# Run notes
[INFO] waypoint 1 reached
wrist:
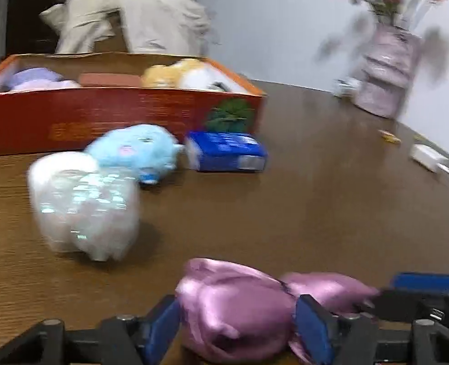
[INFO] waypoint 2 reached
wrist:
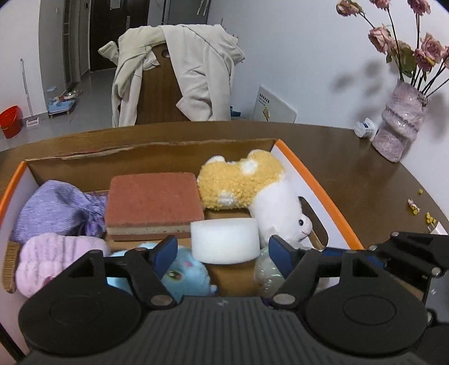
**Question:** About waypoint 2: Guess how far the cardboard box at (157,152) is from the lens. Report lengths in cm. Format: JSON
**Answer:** {"estimate_cm": 22.3}

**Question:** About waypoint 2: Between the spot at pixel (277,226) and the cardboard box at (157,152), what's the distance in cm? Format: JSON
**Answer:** {"estimate_cm": 14.9}

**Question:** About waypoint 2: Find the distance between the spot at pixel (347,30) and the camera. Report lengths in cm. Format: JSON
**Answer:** {"estimate_cm": 56.2}

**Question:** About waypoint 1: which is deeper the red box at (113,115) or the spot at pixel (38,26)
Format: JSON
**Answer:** {"estimate": "spot at pixel (38,26)"}

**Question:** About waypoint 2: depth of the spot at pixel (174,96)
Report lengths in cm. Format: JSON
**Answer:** {"estimate_cm": 80.5}

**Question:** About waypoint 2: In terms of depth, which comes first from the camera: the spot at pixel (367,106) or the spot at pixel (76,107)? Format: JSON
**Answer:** {"estimate": "spot at pixel (367,106)"}

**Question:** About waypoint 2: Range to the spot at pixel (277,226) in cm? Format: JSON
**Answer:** {"estimate_cm": 19.1}

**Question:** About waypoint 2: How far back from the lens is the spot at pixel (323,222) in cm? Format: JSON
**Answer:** {"estimate_cm": 19.4}

